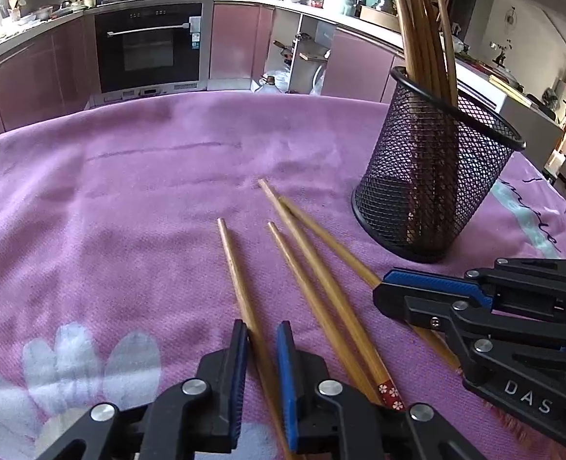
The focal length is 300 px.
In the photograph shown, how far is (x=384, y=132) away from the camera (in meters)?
0.162

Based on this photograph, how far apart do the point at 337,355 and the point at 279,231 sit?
7.5 centimetres

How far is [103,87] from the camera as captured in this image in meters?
1.657

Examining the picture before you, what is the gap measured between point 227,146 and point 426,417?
0.210m

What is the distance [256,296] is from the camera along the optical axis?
13.6 centimetres

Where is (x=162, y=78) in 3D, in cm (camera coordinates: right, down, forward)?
(-83.1, -110.2, 182.2)

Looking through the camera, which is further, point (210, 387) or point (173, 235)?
point (173, 235)

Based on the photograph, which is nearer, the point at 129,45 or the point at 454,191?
the point at 454,191

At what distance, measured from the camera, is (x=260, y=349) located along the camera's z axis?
0.383 ft

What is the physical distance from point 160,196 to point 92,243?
5.1 cm

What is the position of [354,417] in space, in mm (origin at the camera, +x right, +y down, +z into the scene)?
(19, 46, 62)

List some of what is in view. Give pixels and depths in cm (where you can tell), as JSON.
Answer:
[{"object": "pink cloth", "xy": [64, 233], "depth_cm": 13.7}, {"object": "black mesh holder", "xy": [433, 184]}]

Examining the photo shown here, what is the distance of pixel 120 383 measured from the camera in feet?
0.307

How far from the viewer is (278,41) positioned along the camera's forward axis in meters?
1.640

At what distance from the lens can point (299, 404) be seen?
0.231ft

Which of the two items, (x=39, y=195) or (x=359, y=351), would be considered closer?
(x=359, y=351)

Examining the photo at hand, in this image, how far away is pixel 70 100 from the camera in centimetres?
124.8

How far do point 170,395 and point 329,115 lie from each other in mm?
272
